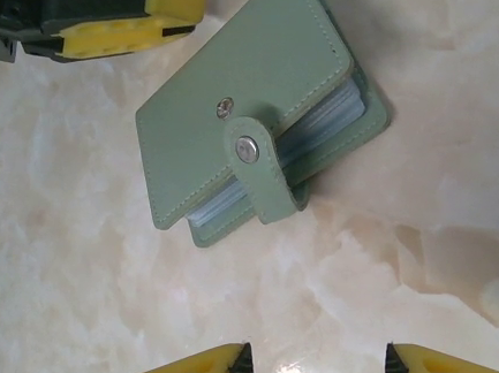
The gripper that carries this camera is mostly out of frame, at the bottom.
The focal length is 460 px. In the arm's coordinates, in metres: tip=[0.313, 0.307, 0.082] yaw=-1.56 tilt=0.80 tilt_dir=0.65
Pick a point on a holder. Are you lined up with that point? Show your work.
Holder: at (254, 138)
Going straight down, the gripper lands at: (428, 327)
Error right in the picture ≈ -0.043 m
Error up in the picture ≈ 0.062 m
Picture right, in the arm's axes = (cos(yaw), sin(yaw)) = (cos(-1.56), sin(-1.56)) = (0.011, -1.000)
Picture up, in the arm's axes = (-sin(yaw), cos(yaw)) = (1.000, 0.011)
Move = error right * picture right + error up * picture up = -0.043 * (0.011, -1.000) + 0.062 * (1.000, 0.011) = (0.062, 0.044) m
Goal = tip + move = (0.313, 0.307) + (0.062, 0.044) = (0.375, 0.351) m
Distance to move = sqrt(0.062^2 + 0.044^2) = 0.076 m
Lined up (within 0.02 m)? 0.076 >= 0.02, so no
